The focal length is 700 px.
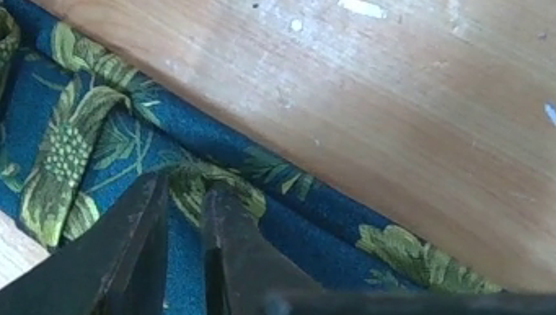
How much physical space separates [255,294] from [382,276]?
0.056m

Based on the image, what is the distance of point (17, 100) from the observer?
15.7 cm

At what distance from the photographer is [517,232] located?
13.3 cm

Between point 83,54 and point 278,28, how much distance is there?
0.046 meters

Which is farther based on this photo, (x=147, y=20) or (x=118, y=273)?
(x=147, y=20)

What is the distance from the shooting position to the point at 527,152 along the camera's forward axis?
128 mm

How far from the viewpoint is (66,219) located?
6.13 inches

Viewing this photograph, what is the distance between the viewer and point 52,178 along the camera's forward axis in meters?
0.153

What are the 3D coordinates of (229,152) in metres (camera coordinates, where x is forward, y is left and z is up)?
(0.145, 0.010, 0.001)

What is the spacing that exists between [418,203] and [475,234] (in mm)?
12

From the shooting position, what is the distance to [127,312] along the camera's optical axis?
0.310 ft

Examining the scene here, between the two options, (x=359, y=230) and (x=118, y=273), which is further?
(x=359, y=230)

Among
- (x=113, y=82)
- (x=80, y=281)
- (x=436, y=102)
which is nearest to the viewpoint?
(x=80, y=281)

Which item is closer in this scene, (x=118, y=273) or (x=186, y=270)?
(x=118, y=273)

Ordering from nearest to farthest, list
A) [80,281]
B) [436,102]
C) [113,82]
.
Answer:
[80,281], [436,102], [113,82]

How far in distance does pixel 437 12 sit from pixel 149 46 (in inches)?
2.44

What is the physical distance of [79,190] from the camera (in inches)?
6.03

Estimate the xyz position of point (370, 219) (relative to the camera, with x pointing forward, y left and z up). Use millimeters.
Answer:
(140, -18, -12)

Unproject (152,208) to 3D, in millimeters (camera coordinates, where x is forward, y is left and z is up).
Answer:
(125, 23, -9)

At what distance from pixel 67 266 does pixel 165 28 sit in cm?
6.9

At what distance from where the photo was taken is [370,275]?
0.450ft

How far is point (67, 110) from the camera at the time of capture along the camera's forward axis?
152mm
